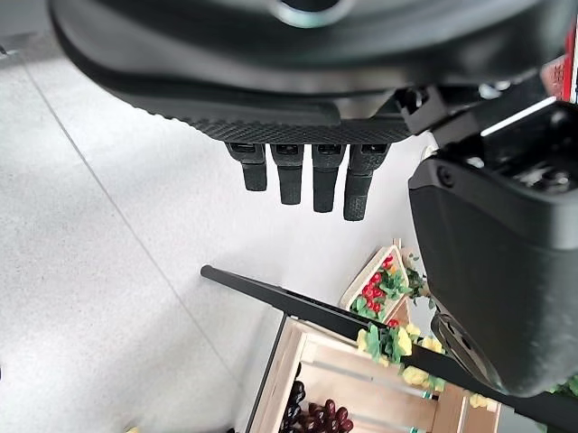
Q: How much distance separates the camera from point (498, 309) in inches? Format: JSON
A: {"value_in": 2.6}
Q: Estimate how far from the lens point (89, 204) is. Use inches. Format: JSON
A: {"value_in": 20.1}
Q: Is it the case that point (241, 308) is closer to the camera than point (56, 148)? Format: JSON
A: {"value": false}
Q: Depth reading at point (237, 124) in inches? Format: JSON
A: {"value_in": 3.2}
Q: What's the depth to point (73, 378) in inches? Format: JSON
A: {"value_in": 20.2}
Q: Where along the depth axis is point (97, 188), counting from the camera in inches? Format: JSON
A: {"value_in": 20.4}
